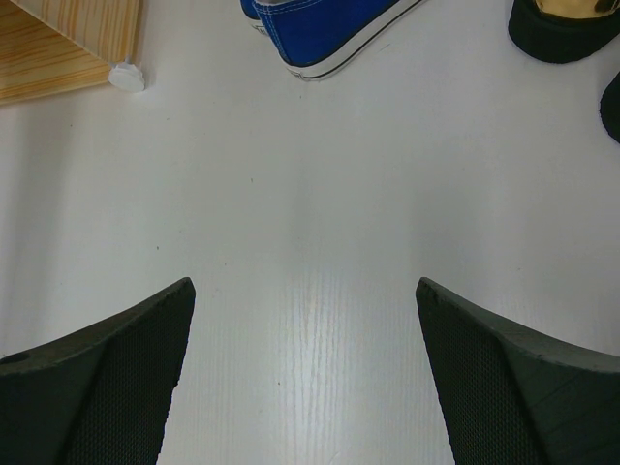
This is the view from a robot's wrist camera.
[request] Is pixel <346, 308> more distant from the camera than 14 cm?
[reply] Yes.
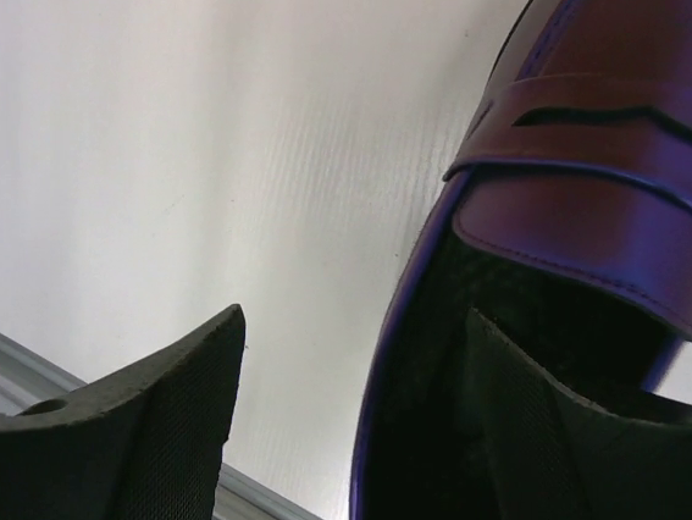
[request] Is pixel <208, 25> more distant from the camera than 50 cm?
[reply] No.
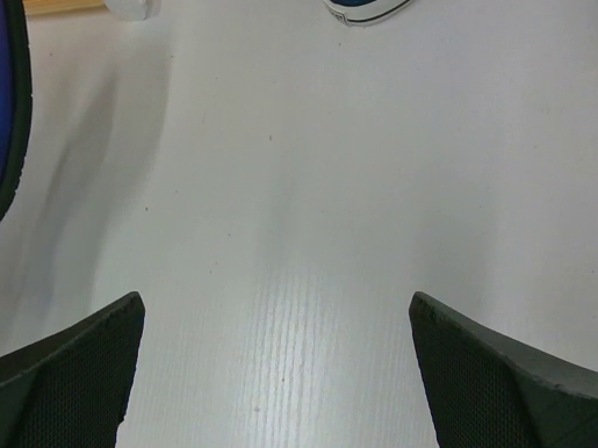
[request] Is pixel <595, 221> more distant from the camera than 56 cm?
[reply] No.
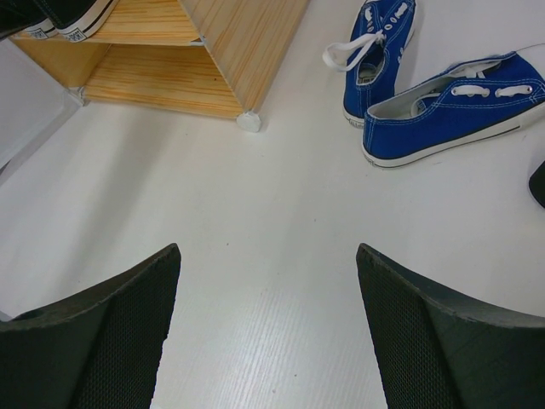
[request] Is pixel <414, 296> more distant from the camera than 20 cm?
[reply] No.
